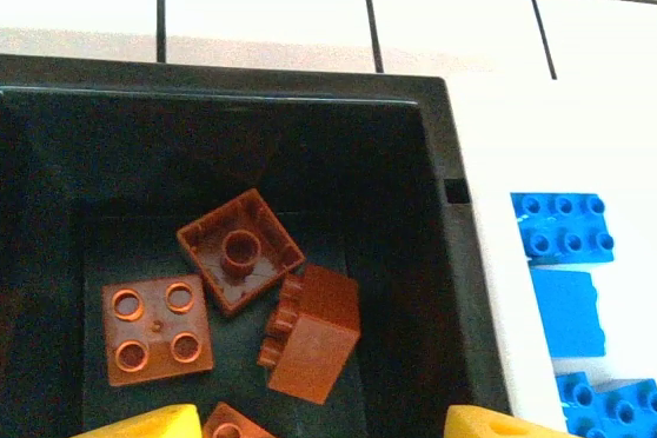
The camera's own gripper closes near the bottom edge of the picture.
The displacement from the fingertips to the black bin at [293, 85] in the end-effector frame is 1 cm to the left, 6 cm up and 6 cm forward.
